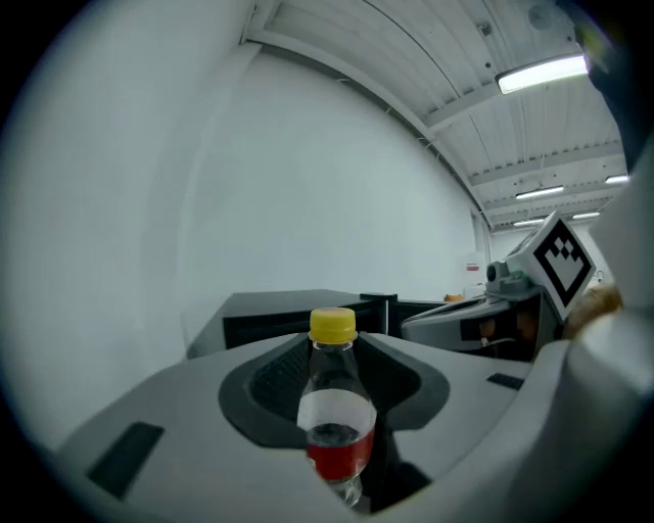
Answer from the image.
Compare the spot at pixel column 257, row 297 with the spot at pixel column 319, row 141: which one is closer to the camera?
the spot at pixel column 257, row 297
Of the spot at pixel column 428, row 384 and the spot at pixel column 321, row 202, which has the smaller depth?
the spot at pixel column 428, row 384
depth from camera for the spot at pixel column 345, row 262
78.2 centimeters
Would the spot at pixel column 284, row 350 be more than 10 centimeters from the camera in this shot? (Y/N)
N
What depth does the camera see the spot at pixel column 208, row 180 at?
46.3 centimeters
